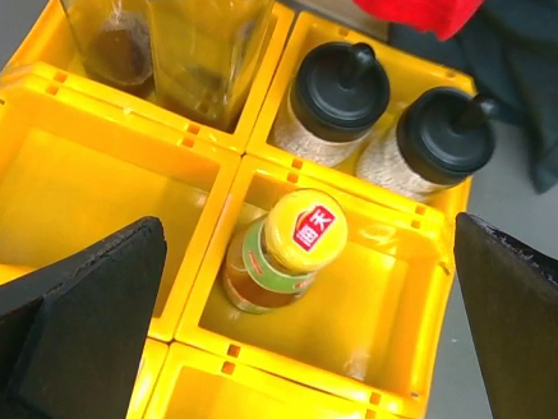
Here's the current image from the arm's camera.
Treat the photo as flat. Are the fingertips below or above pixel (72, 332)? above
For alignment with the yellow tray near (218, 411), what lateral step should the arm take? left 5.9 centimeters
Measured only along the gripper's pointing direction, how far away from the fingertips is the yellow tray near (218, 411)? 0.7 centimeters
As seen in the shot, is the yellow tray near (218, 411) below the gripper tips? yes
